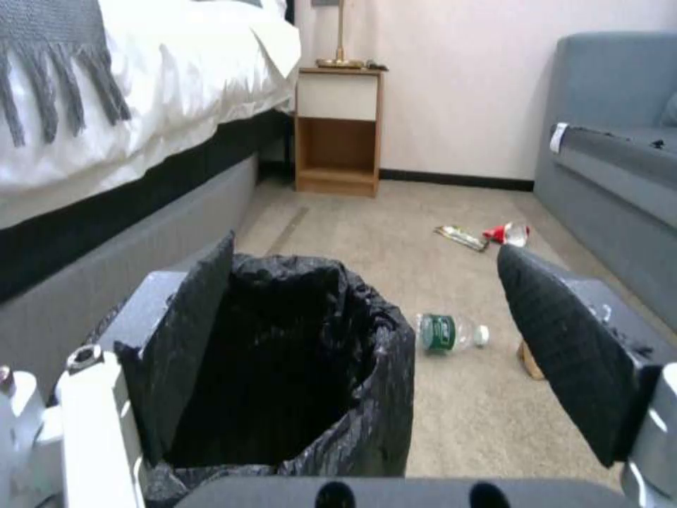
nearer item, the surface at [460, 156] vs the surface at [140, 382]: the surface at [140, 382]
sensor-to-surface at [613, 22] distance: 159 centimetres
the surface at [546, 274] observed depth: 11 centimetres
